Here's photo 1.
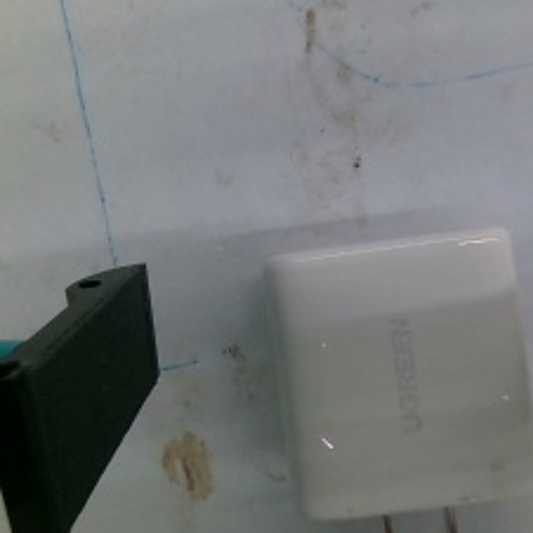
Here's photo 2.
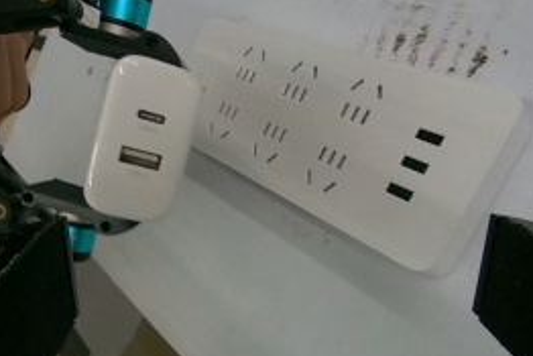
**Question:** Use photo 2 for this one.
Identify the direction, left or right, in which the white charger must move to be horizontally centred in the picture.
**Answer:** right

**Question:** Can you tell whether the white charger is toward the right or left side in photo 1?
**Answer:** right

